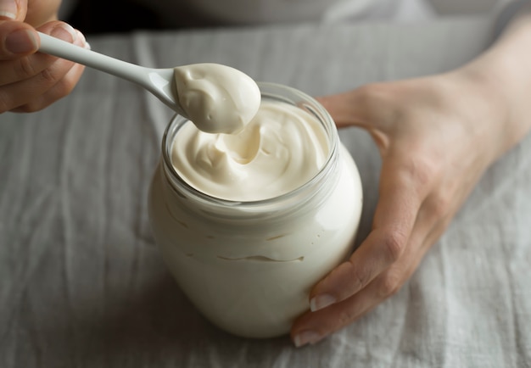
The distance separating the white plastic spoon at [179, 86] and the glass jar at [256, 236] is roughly 2.8 in.
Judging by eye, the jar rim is 17.0 in from the camera.
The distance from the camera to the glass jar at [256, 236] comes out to 14.8 in.
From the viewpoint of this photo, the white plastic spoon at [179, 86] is 15.1 in away.
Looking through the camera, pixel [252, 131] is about 16.2 in away.
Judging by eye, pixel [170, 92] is 15.2 in from the camera.
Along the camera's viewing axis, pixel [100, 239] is 18.9 in out.
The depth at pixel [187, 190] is 14.7 in.
